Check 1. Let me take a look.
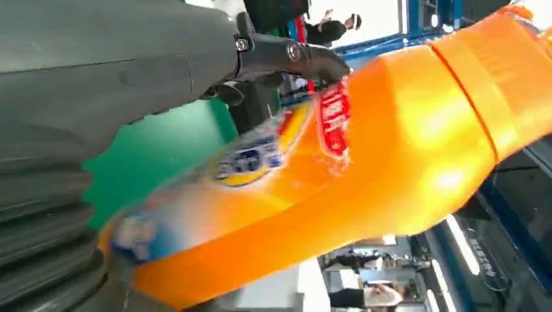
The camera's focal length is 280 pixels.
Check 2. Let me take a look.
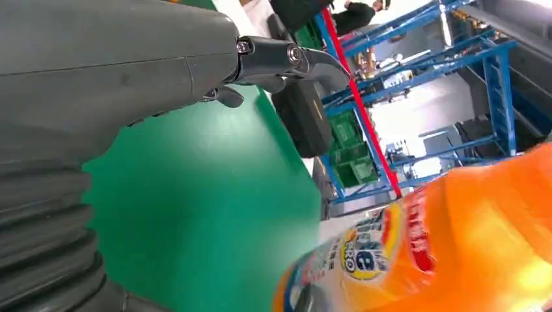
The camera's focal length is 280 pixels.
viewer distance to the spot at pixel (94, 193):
0.3 m
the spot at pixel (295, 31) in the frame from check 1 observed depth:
2.2 m
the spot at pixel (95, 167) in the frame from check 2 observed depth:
0.3 m
